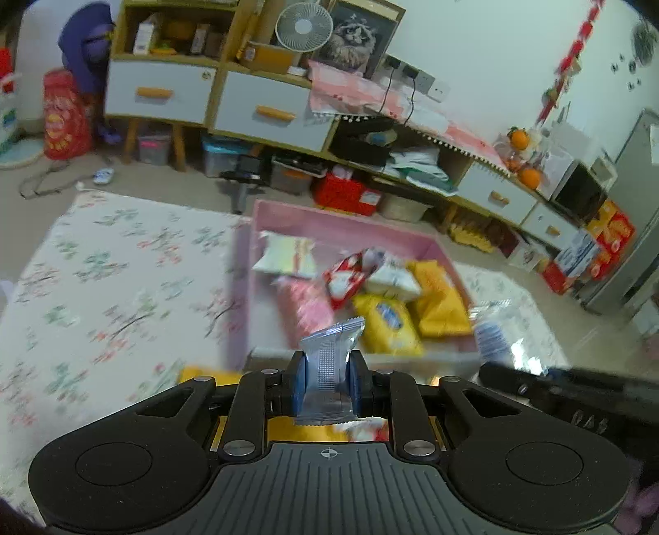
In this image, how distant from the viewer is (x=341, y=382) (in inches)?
5.00

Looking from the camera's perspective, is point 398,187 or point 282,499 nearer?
point 282,499

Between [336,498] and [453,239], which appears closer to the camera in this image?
[336,498]

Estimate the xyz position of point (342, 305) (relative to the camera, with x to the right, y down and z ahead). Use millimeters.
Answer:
(13, 22, 314)

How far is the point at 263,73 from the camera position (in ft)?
2.392

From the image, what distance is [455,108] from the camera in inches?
44.25

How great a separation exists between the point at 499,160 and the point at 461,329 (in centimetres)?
107.2

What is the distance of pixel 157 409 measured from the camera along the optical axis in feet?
0.243

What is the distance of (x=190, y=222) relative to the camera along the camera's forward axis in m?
0.327

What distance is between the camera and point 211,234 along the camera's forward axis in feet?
1.068

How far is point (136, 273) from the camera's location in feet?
0.836

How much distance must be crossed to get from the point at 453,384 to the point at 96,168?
47.19 inches

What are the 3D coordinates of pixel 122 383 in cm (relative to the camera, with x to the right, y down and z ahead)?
(-15.7, 7.5, 18.4)

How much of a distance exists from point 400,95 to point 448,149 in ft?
1.007

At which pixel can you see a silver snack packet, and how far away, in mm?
(332,362), 131 mm

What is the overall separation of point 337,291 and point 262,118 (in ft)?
2.539

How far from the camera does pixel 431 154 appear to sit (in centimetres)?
105.0

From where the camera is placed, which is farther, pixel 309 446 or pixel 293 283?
pixel 293 283
